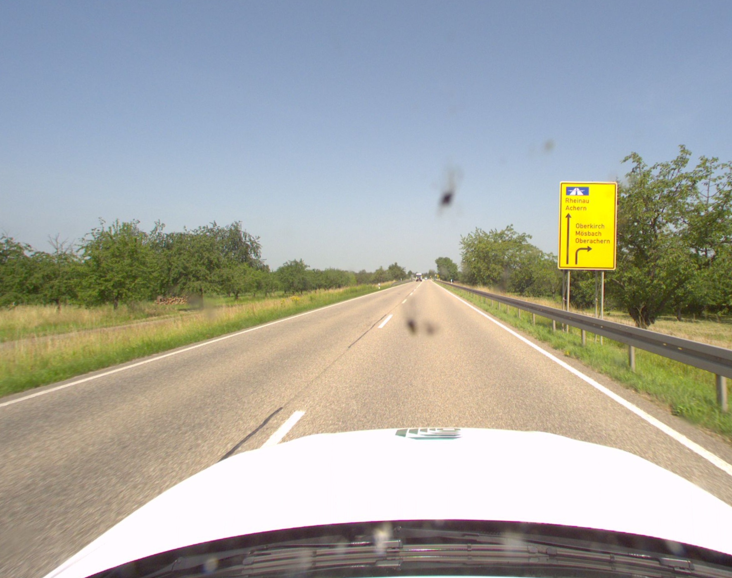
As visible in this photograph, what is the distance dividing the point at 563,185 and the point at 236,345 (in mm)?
9971

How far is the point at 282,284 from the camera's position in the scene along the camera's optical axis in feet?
212

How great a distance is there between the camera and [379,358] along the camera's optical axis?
7.69 m

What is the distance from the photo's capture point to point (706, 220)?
1044 cm

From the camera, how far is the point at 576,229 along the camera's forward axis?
11224 millimetres

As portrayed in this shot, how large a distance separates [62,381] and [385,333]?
6699 mm

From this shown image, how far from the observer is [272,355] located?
331 inches

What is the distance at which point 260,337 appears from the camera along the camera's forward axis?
36.8 feet

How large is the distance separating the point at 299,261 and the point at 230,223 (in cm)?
1638

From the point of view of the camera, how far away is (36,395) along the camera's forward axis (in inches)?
242

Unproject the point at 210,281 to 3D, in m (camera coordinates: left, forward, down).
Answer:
(14.72, 41.67, -0.75)

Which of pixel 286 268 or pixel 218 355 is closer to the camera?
pixel 218 355

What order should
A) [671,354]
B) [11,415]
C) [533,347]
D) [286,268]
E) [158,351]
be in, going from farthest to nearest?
[286,268] → [158,351] → [533,347] → [11,415] → [671,354]

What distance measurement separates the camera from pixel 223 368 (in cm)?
740

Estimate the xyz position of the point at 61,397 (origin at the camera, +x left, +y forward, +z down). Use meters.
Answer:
(3.91, 5.93, 1.39)

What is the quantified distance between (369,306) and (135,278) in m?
20.1

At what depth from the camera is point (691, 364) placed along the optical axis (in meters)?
4.33

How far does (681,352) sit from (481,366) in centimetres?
296

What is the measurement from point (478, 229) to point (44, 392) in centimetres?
5312

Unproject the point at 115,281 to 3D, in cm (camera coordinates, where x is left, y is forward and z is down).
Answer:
(1796, 3228, -58)

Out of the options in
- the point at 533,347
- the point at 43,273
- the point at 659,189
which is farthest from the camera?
the point at 43,273

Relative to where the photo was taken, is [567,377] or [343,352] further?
[343,352]
